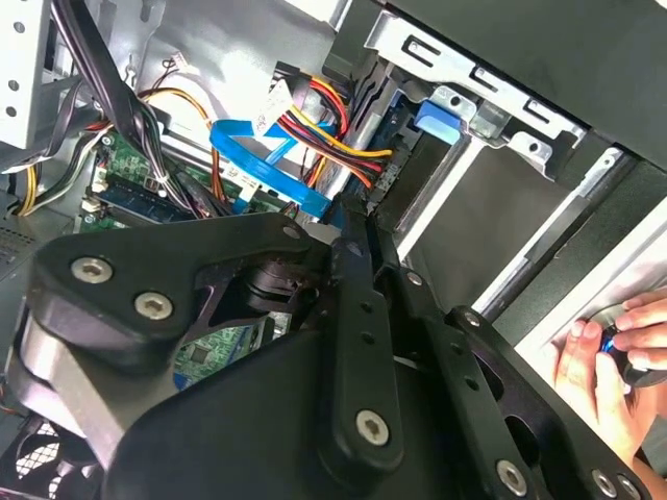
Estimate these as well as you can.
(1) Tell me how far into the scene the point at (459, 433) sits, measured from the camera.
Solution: about 71 millimeters
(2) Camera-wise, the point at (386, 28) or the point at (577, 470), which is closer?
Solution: the point at (577, 470)
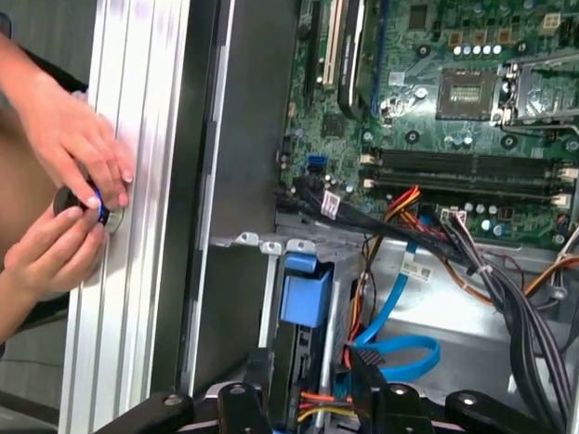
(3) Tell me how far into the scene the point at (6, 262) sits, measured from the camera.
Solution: about 412 millimeters
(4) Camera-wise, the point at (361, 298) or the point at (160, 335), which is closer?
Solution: the point at (160, 335)
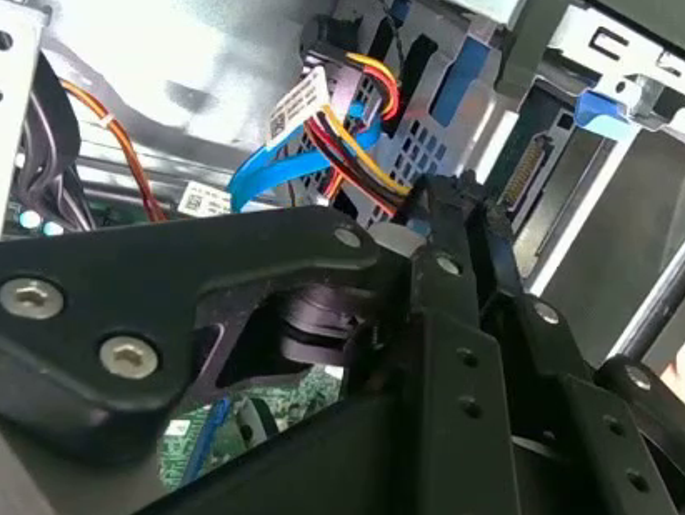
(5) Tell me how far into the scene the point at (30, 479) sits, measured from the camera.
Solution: about 66 millimeters
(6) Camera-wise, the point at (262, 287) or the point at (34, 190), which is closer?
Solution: the point at (262, 287)
